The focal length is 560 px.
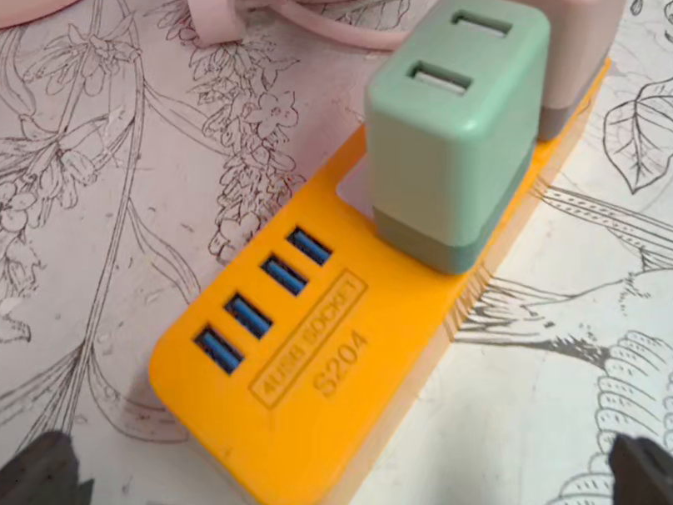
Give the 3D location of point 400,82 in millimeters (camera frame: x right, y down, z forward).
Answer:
(12, -31, 105)

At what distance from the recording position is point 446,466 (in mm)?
146

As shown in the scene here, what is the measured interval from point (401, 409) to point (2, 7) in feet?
0.70

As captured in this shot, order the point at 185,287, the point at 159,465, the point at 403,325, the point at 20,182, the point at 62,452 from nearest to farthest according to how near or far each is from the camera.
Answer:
the point at 62,452, the point at 403,325, the point at 159,465, the point at 185,287, the point at 20,182

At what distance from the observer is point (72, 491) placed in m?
0.11

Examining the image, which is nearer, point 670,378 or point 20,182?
point 670,378

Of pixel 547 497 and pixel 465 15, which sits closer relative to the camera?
pixel 465 15

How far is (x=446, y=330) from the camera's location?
141 mm

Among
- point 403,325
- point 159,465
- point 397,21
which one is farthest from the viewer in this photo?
point 397,21

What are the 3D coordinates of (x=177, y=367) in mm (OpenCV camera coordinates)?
(-34, 22, 127)

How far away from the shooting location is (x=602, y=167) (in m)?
0.18

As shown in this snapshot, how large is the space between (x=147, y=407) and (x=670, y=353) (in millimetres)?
140

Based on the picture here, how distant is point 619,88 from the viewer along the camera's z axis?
0.20 m

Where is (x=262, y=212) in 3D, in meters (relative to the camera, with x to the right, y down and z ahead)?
(-0.024, -0.013, 0.182)

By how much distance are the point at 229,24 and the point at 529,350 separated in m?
0.15

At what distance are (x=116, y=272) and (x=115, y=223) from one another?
17 mm

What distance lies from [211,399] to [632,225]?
13.4cm

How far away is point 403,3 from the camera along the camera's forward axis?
0.752 ft

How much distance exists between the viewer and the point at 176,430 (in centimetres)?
15.3

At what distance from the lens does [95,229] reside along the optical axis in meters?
0.18

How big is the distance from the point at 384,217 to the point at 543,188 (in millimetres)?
68

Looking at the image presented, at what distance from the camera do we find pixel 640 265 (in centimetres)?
16.9

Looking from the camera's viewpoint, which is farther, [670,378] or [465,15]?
[670,378]
